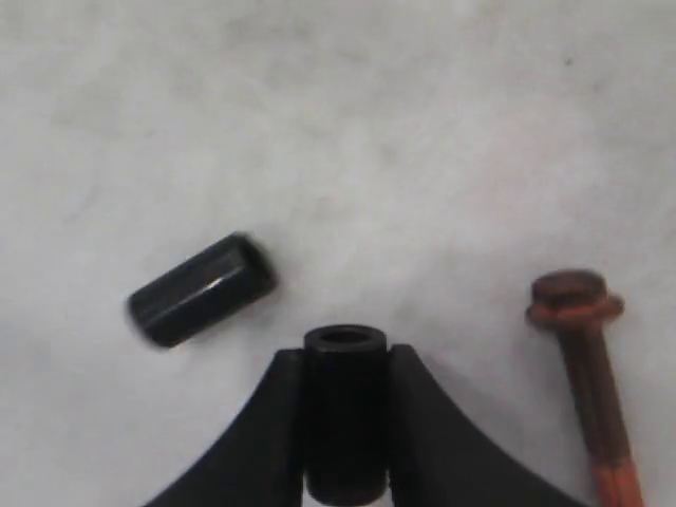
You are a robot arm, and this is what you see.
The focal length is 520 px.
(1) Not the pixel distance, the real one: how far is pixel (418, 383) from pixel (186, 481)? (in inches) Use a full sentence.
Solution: Going straight from pixel (418, 383) to pixel (186, 481) covers 1.7 inches.
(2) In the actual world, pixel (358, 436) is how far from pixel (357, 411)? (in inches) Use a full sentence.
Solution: Measured point to point, pixel (358, 436) and pixel (357, 411) are 0.2 inches apart.
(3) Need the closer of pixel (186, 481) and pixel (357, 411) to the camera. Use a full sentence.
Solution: Of pixel (186, 481) and pixel (357, 411), the shallower in depth is pixel (186, 481).
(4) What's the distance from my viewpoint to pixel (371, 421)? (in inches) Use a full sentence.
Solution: From the viewpoint of this photo, pixel (371, 421) is 4.0 inches away.
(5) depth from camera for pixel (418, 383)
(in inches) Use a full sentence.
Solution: Relative to the camera, pixel (418, 383) sits at a depth of 3.7 inches.
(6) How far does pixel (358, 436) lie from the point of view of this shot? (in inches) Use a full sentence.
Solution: From the viewpoint of this photo, pixel (358, 436) is 4.0 inches away.
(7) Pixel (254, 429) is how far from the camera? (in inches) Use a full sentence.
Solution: The distance between the lens and pixel (254, 429) is 3.3 inches.
